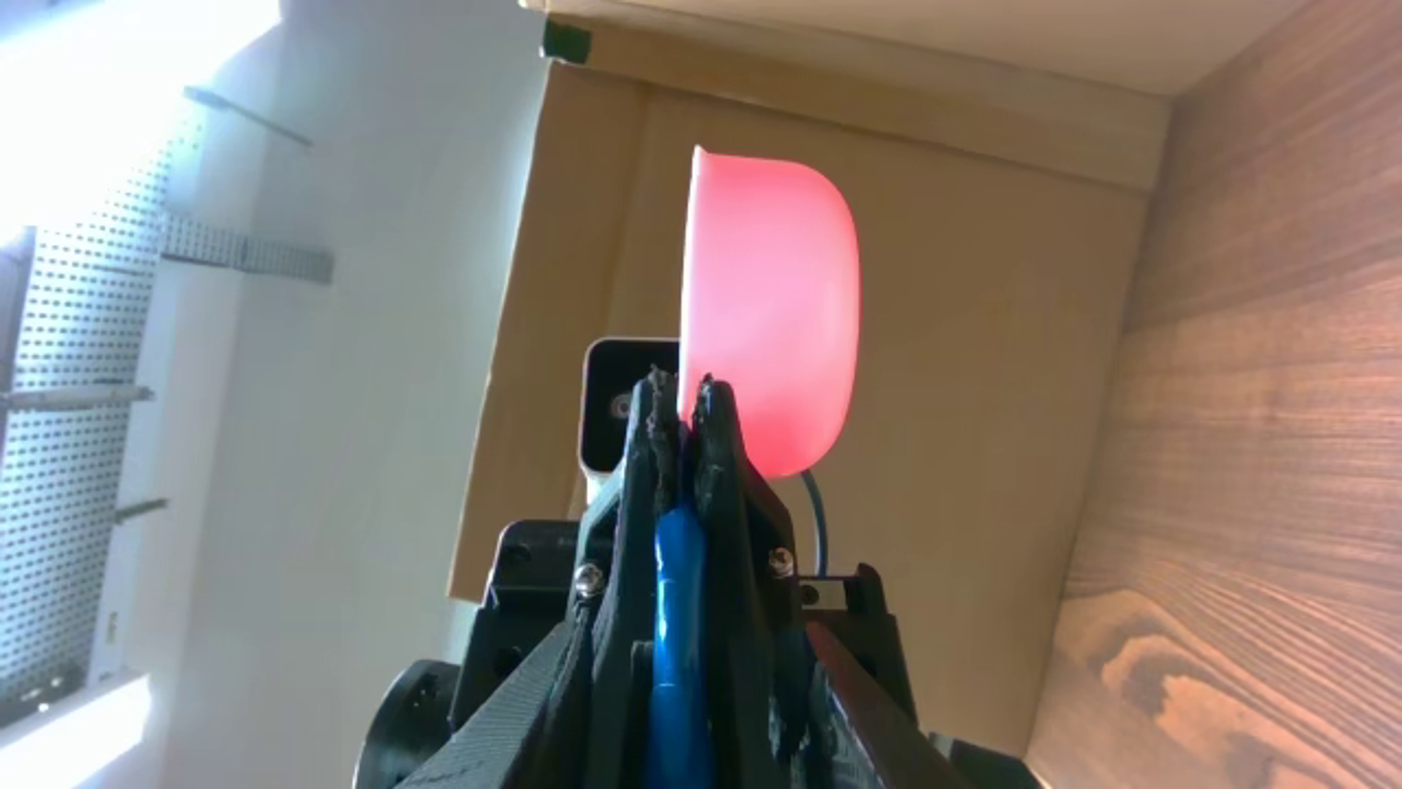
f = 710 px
From the camera, how far is the pink scoop near (772, 286), in inches? Digits only.
=> 5.2
Find the true width of the pink scoop near (772, 286). I need it in inches. Digits only.
=> 1.3
how long the pink scoop near (772, 286) in real life
I need it in inches. Digits only.
=> 2.4
